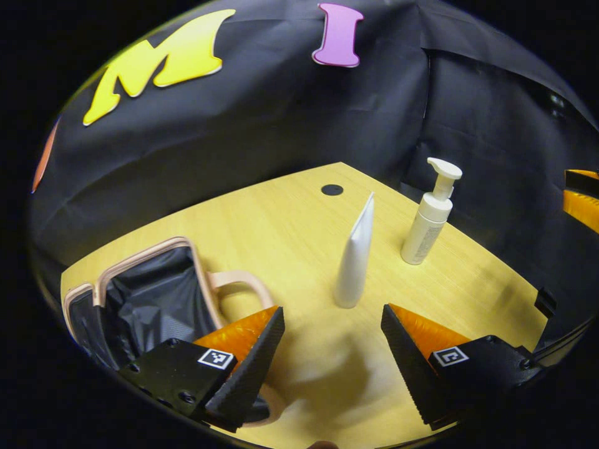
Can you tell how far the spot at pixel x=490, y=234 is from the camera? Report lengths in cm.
52.7 cm

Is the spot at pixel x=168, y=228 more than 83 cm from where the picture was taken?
no

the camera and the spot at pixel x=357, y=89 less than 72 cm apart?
yes

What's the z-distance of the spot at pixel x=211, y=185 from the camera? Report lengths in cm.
43.5 cm

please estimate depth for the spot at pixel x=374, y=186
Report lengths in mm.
473 mm

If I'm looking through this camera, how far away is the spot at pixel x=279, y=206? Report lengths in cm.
42.0 cm

